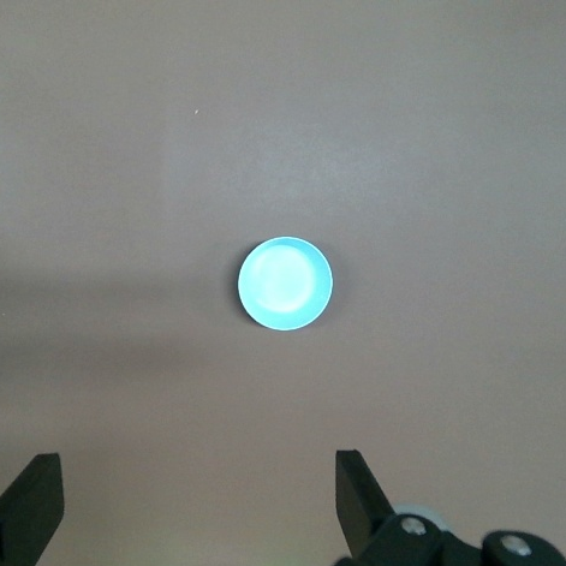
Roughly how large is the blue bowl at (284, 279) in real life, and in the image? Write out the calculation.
Actual size ≈ 12.2 cm
Edges: (238, 283), (332, 283)
Size in the image = 332 − 238 = 94 px
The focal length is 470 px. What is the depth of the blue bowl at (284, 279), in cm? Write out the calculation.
Depth = focal length × actual size / size in the image = 470 × 12.2 / 94 = 61.0 cm
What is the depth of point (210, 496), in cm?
67.5
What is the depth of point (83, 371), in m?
0.651
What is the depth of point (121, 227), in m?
0.621
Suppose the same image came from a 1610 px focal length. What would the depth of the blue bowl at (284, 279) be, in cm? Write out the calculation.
Depth = focal length × actual size / size in the image = 1610 × 12.2 / 94 = 209.0 cm
